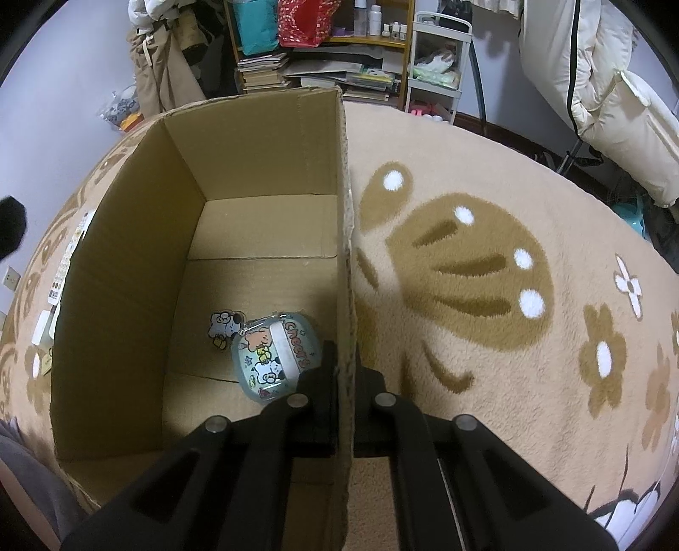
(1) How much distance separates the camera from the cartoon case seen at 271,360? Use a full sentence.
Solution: In camera coordinates, the cartoon case seen at 271,360 has a depth of 15.1 cm.
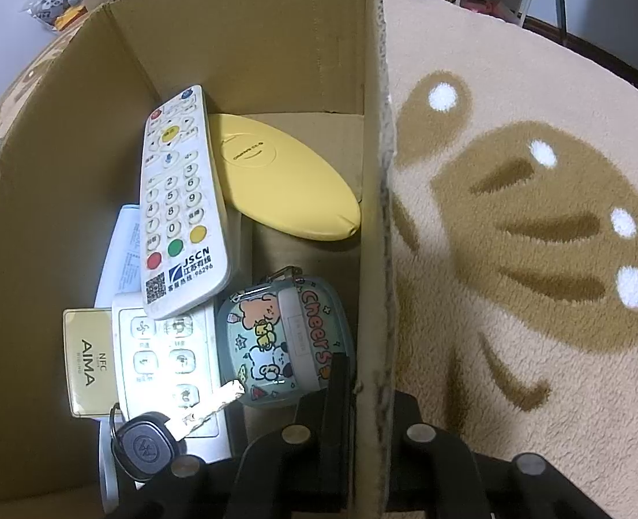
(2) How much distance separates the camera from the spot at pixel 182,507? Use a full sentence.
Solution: In camera coordinates, the spot at pixel 182,507 has a depth of 5.3 cm.
